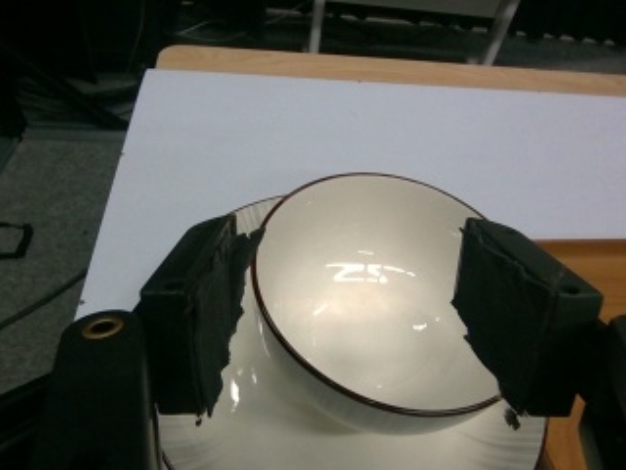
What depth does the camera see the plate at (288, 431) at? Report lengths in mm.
182 millimeters
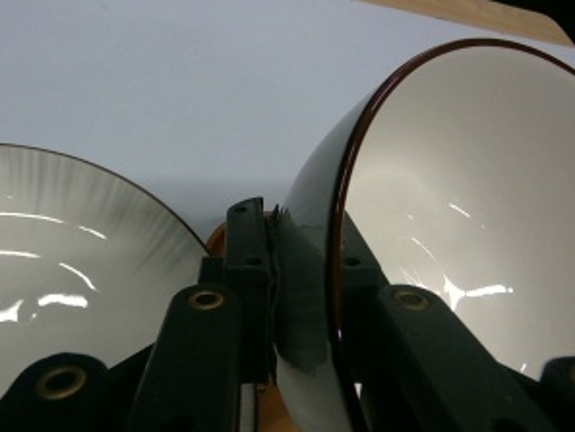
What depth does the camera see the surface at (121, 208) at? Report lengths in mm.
168 millimeters
